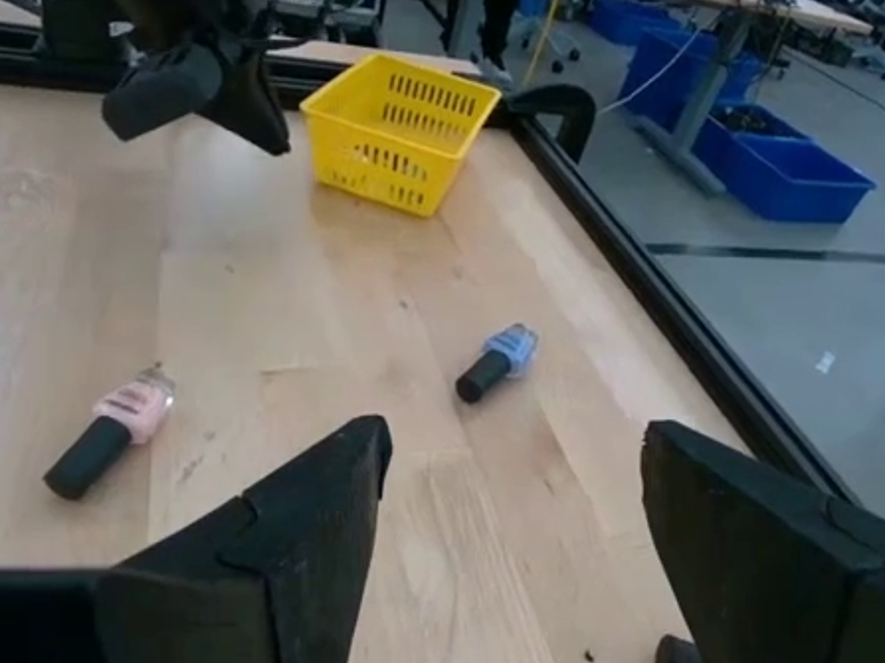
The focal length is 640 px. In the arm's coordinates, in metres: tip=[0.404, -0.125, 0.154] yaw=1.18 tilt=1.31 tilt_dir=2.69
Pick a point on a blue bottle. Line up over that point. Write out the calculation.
Blue bottle: pixel (491, 359)
Spot straight below the gripper: below the picture
Error right in the picture ≈ 0.040 m
Error up in the picture ≈ 0.185 m
Picture right, in the arm's axes = (cos(yaw), sin(yaw)) = (cos(1.18), sin(1.18)) = (0.381, 0.925)
Picture up, in the arm's axes = (-sin(yaw), cos(yaw)) = (-0.925, 0.381)
Move = error right × picture right + error up × picture up = 0.040 × (0.381, 0.925) + 0.185 × (-0.925, 0.381) = (-0.156, 0.107) m
Goal = tip + move = (0.404, -0.125) + (-0.156, 0.107) = (0.248, -0.018) m
Length of the move = √((-0.156)² + 0.107²) = 0.189 m
Lined up already (within 0.02 m)? 0.189 ≥ 0.02, so no
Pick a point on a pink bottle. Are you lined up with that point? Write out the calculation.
Pink bottle: pixel (111, 430)
Spot straight below the gripper: below the picture
Error right in the picture ≈ -0.118 m
Error up in the picture ≈ 0.102 m
Picture right, in the arm's axes = (cos(yaw), sin(yaw)) = (cos(1.18), sin(1.18)) = (0.381, 0.925)
Picture up, in the arm's axes = (-sin(yaw), cos(yaw)) = (-0.925, 0.381)
Move = error right × picture right + error up × picture up = -0.118 × (0.381, 0.925) + 0.102 × (-0.925, 0.381) = (-0.139, -0.070) m
Goal = tip + move = (0.404, -0.125) + (-0.139, -0.070) = (0.265, -0.195) m
Length of the move = √((-0.139)² + (-0.070)²) = 0.156 m
Lined up (within 0.02 m)? 0.156 ≥ 0.02, so no
